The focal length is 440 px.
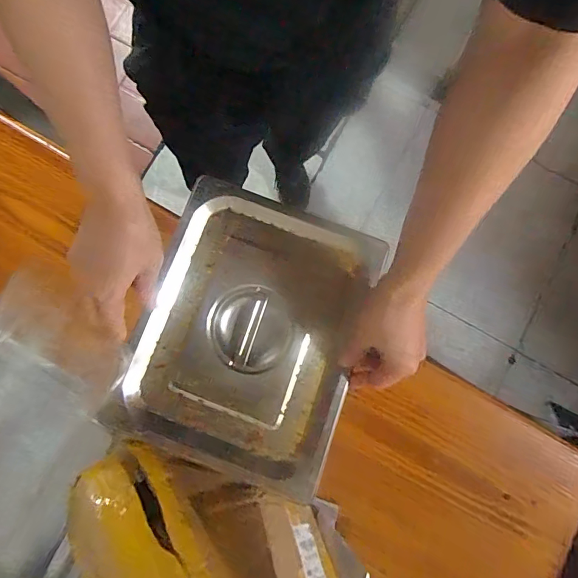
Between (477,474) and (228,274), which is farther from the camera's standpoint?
(477,474)

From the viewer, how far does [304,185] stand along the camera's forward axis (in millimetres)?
1478

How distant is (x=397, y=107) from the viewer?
1.541m

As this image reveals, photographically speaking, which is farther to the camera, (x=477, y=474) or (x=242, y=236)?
(x=477, y=474)

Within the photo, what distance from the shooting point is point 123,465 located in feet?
1.678

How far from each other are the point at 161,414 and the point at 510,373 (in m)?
1.377

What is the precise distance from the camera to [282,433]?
562 millimetres

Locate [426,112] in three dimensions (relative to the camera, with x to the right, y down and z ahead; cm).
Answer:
(48.4, -64.0, 155.2)

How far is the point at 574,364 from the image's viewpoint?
60.82 inches

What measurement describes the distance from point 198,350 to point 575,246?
156.6 centimetres

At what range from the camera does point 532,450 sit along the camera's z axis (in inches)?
33.04

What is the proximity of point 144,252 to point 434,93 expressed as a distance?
57.72 inches

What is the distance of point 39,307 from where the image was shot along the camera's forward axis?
47.3 centimetres

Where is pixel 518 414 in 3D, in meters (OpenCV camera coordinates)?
(0.402, 0.211, 0.885)

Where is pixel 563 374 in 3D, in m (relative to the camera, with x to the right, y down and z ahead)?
(0.846, 0.247, 1.547)

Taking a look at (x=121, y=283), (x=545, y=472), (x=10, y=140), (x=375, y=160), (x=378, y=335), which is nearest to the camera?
(x=121, y=283)

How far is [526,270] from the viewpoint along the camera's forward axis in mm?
1681

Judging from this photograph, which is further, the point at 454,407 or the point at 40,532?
the point at 454,407

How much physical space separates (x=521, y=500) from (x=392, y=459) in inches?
7.91

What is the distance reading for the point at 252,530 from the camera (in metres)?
0.537

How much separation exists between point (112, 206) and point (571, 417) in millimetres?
1516

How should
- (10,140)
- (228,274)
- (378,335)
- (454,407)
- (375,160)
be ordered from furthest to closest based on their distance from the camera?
1. (375,160)
2. (454,407)
3. (10,140)
4. (228,274)
5. (378,335)

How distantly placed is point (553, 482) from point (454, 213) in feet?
1.858
